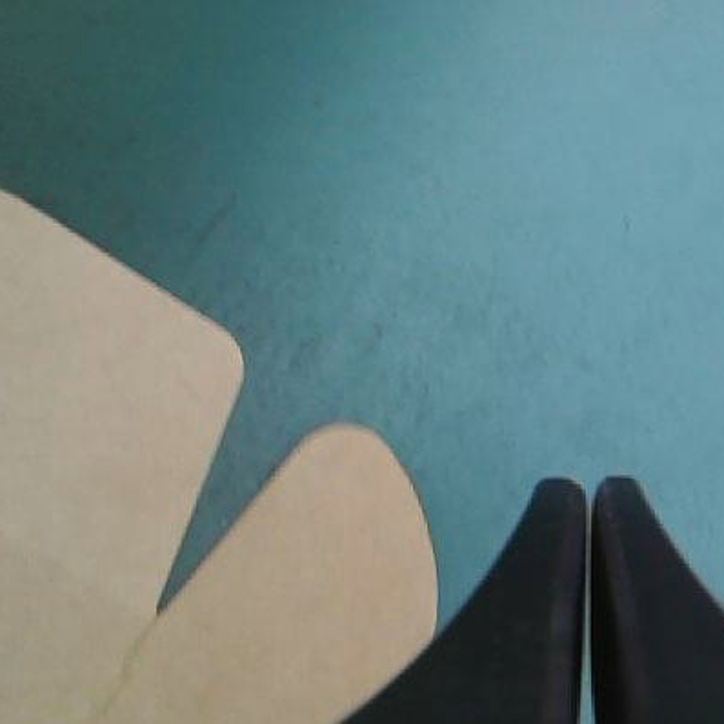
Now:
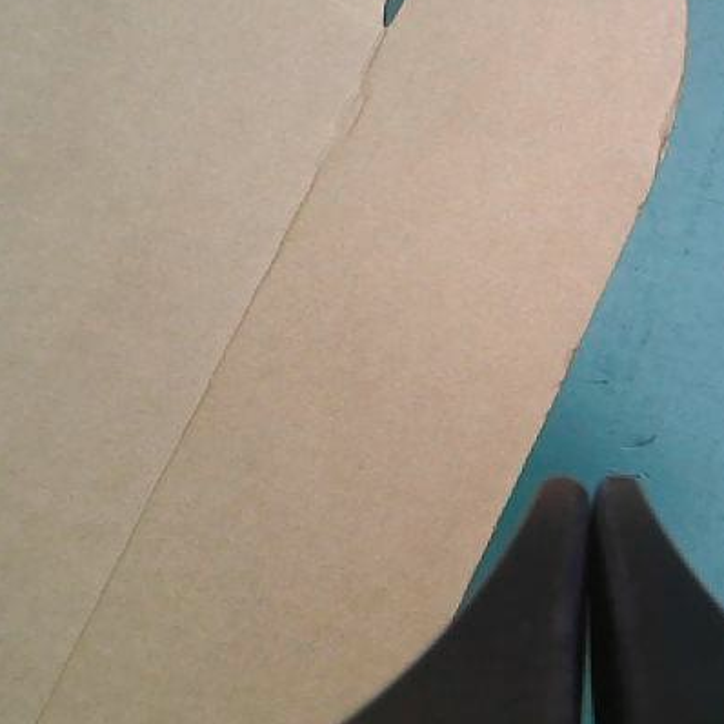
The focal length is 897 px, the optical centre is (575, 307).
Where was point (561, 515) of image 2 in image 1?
on the gripper
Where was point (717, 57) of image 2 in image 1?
hidden
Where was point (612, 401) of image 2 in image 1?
out of view
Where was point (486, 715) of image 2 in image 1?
on the gripper
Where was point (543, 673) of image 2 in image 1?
on the gripper
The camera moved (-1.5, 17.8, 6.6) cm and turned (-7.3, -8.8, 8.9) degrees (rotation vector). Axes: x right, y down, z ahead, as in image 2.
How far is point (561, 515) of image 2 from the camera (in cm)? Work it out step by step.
In image 1: it moves with the camera, so can't triangulate
Depth by eye ≈ 10.5 cm
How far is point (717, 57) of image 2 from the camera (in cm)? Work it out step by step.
In image 1: hidden, so can't triangulate
Depth by eye ≈ 29.6 cm
